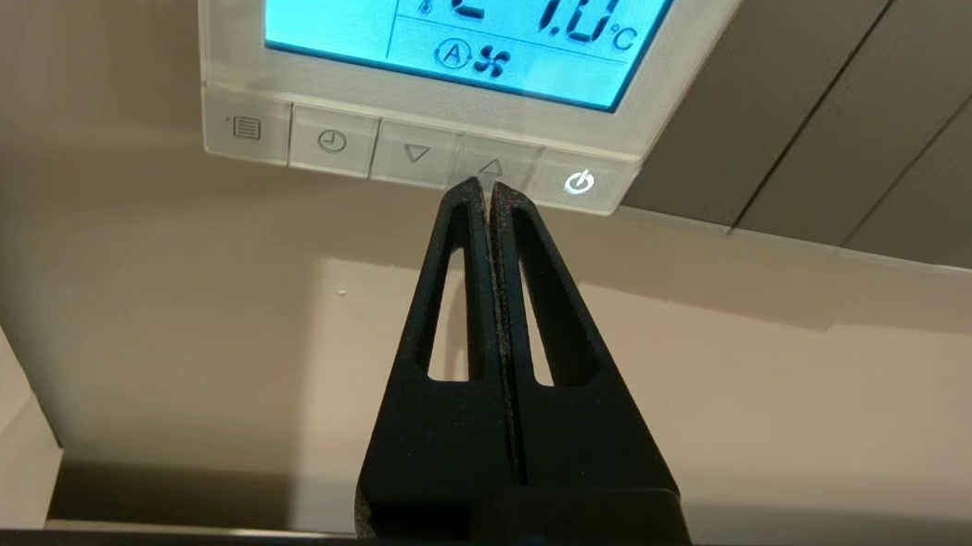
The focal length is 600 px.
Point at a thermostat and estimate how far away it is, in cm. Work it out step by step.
Position in the image: (463, 25)
Edges: (201, 46), (711, 46)
Apparent span = 711 - 201 = 510 px
Actual span ≈ 8.7 cm
Depth = focal length × actual span / apparent span = 600 × 8.7 / 510 = 10.2 cm
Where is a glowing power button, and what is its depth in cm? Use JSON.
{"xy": [579, 183], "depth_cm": 12.3}
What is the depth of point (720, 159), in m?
0.124
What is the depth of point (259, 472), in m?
0.253
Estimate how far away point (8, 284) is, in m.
0.164
